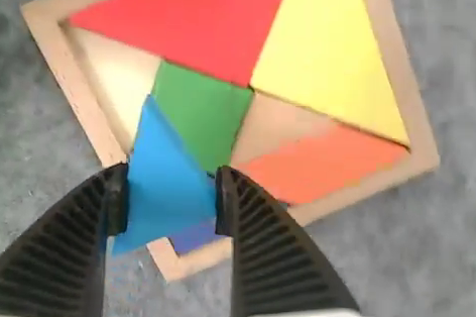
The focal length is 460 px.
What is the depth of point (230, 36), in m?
0.163
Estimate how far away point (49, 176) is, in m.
0.179
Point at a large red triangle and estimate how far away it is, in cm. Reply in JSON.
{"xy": [201, 14], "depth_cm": 16.1}
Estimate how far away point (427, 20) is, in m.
0.176
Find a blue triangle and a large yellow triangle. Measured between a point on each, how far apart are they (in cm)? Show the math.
Blue triangle: pixel (172, 194), depth ≈ 12.1 cm
Large yellow triangle: pixel (320, 61), depth ≈ 16.5 cm
Difference in the image plane ≈ 6.5 cm
Depth difference = 16.5 - 12.1 = 4.4 cm
Total distance = √(difference in the image plane² + depth difference²) = √(6.5² + 4.4²) = 7.8 cm
